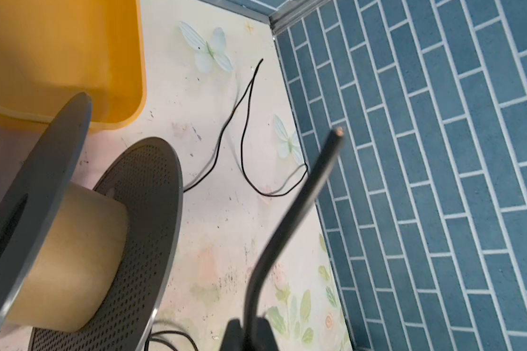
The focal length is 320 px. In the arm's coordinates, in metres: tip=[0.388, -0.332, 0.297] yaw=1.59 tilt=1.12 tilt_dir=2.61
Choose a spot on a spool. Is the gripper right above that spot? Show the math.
Spool: pixel (64, 288)
Going straight down, the gripper lands at: (53, 316)
Gap right in the picture ~ -0.001 m
Gap up in the picture ~ 0.014 m
Picture right, in the arm's axes = (cos(yaw), sin(yaw)) = (cos(1.59), sin(1.59)) = (-0.019, 1.000)
Picture up, in the arm's axes = (-sin(yaw), cos(yaw)) = (-1.000, -0.019)
Move = gap right * picture right + gap up * picture up = -0.001 * (-0.019, 1.000) + 0.014 * (-1.000, -0.019) = (-0.014, -0.001) m
Goal = tip + move = (0.388, -0.332) + (-0.014, -0.001) = (0.374, -0.333) m
Distance to move = sqrt((-0.014)**2 + (-0.001)**2) = 0.014 m
Lined up (within 0.02 m)? 0.014 < 0.02, so yes
